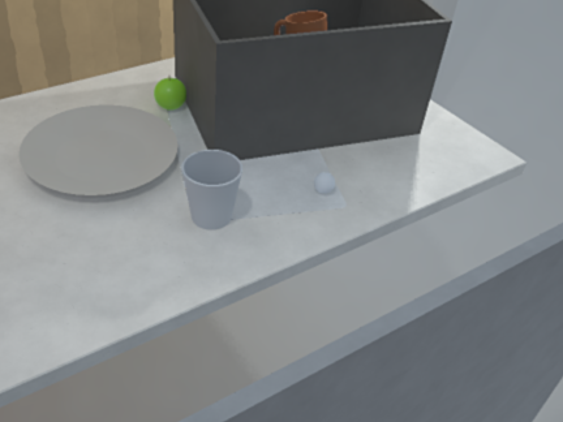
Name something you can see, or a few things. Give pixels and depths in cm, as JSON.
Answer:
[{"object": "plate", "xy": [98, 150], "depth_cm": 107.0}, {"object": "cup", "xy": [211, 198], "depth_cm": 89.5}]

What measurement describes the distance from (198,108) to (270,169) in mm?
175

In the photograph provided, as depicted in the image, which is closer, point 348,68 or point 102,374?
point 348,68

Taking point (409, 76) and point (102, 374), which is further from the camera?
point (102, 374)

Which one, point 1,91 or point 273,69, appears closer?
point 273,69

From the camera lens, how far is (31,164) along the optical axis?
1003 millimetres

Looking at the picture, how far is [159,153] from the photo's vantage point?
1.066m

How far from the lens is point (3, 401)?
2.356ft

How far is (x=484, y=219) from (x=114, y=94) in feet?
5.447

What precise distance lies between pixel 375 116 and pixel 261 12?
1.068ft

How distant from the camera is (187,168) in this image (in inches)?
36.35

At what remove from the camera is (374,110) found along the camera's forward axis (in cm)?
112.1

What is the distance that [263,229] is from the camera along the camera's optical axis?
3.147 feet

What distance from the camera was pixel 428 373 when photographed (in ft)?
2.540

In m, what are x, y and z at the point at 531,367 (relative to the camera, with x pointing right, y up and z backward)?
(0.415, -0.262, -1.063)

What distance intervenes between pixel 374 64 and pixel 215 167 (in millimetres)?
324

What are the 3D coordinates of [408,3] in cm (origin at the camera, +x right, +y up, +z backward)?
(22.6, 37.2, -115.4)

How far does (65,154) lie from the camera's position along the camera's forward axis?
105.4cm
